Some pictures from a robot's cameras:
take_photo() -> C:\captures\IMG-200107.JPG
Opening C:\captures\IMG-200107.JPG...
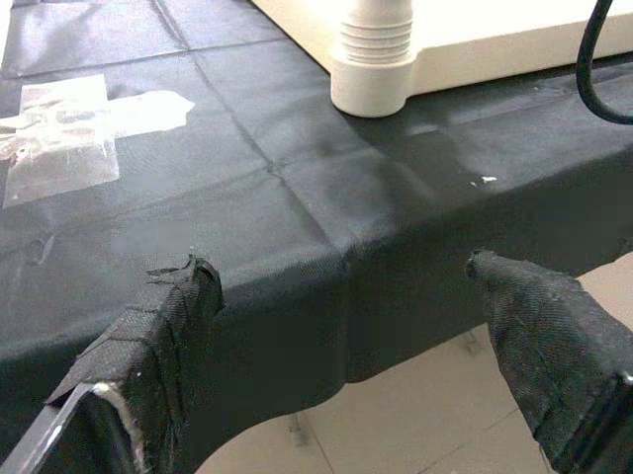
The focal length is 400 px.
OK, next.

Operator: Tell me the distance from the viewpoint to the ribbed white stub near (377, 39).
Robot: By my estimate, the ribbed white stub near (377, 39) is 24.7 cm from the camera.
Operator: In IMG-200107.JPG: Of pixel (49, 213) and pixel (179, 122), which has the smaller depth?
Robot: Between pixel (49, 213) and pixel (179, 122), the one closer to the camera is pixel (49, 213).
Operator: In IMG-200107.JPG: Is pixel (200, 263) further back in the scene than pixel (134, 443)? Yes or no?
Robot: yes
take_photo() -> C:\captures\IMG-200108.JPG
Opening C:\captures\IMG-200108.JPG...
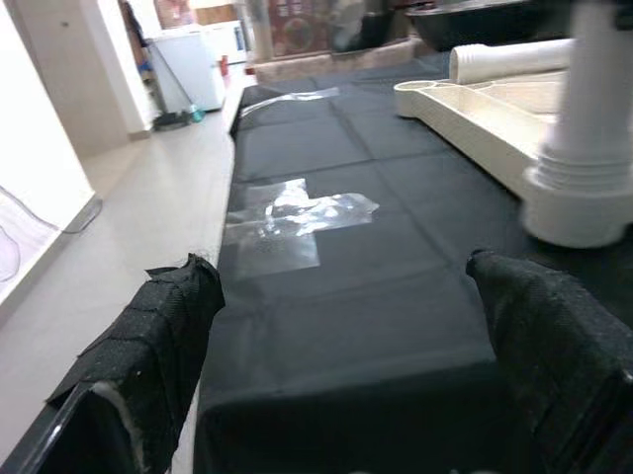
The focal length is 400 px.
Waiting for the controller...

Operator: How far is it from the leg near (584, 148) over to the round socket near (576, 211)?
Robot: The distance of the leg near (584, 148) from the round socket near (576, 211) is about 3.6 cm.
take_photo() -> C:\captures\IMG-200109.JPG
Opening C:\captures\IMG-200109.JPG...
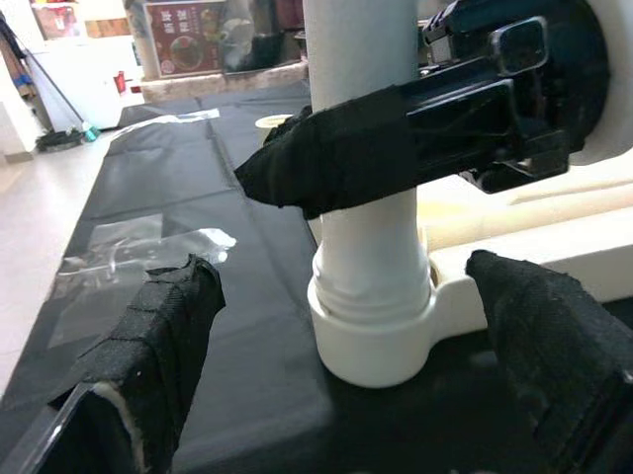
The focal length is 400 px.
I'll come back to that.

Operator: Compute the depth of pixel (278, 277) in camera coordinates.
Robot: In camera coordinates, pixel (278, 277) has a depth of 26.0 cm.
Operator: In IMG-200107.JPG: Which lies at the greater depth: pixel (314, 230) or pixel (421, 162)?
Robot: From the camera's viewpoint, the farther of pixel (314, 230) and pixel (421, 162) is pixel (421, 162).
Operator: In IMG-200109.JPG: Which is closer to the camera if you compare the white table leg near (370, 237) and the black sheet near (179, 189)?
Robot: Looking at the white table leg near (370, 237) and the black sheet near (179, 189), what sits nearer the lens is the white table leg.
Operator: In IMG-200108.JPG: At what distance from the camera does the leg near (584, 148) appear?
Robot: Along the camera's viewing axis, the leg near (584, 148) is 21.3 cm out.
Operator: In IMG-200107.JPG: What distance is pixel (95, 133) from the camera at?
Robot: The picture puts pixel (95, 133) at a depth of 26.9 cm.
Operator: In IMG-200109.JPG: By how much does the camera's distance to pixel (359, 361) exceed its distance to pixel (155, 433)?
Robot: The difference in camera distance, pixel (359, 361) minus pixel (155, 433), is 11.1 cm.
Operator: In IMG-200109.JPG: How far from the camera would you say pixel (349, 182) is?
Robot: Seen from the camera, pixel (349, 182) lies at a depth of 10.1 cm.
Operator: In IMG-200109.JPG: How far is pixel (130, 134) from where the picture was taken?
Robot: Along the camera's viewing axis, pixel (130, 134) is 60.4 cm out.
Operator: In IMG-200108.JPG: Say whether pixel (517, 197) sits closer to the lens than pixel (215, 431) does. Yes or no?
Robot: no
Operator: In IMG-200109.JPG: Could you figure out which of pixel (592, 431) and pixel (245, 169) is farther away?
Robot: Looking at pixel (592, 431) and pixel (245, 169), the one further back is pixel (245, 169).
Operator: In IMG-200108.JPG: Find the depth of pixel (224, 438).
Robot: Pixel (224, 438) is at a depth of 17.6 cm.
